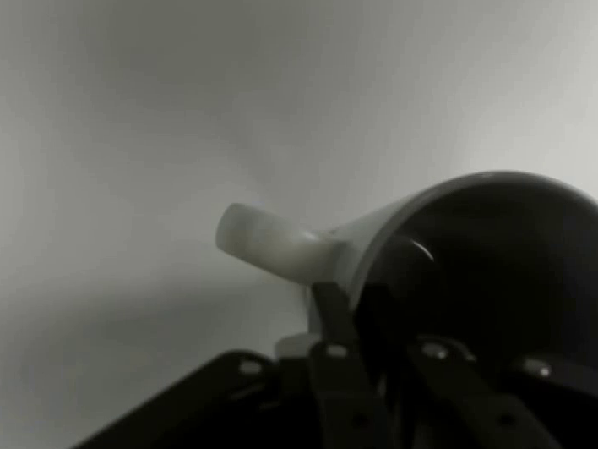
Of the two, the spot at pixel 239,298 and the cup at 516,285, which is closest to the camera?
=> The cup at 516,285
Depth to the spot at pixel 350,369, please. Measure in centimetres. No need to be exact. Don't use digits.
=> Twelve centimetres
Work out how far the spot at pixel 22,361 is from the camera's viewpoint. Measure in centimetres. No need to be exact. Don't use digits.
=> Twenty-seven centimetres
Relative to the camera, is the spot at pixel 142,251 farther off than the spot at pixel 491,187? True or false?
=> True
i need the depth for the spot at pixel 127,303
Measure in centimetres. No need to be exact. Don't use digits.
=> Twenty-seven centimetres
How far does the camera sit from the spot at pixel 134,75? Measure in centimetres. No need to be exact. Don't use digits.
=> Twenty-seven centimetres
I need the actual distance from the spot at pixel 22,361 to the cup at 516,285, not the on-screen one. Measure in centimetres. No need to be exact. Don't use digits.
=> Twenty-one centimetres
